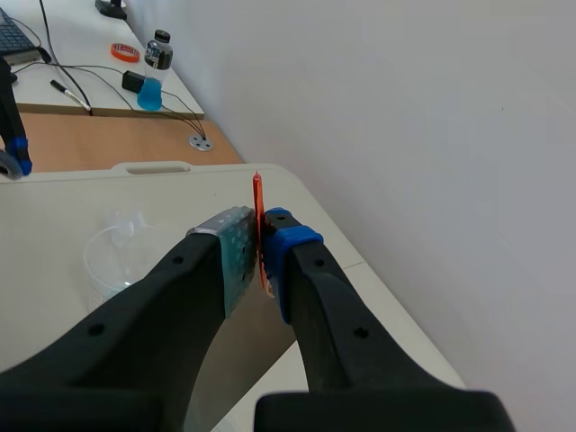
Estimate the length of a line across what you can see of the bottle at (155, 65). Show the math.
Physical size ≈ 22.9 cm
Endpoints: (147, 110), (163, 30)
Size in the image = √((163 − 147)² + (110 − 30)²) = 82 px
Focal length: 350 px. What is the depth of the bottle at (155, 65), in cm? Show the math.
Distance from the camera = focal length × physical size ÷ size in the image = 350 × 22.9 ÷ 82 = 97.7 cm
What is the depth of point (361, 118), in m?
0.76
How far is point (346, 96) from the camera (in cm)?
77.7
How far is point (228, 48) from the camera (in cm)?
105.6
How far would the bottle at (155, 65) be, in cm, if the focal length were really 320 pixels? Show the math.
Distance from the camera = focal length × physical size ÷ size in the image = 320 × 22.9 ÷ 82 = 89.4 cm
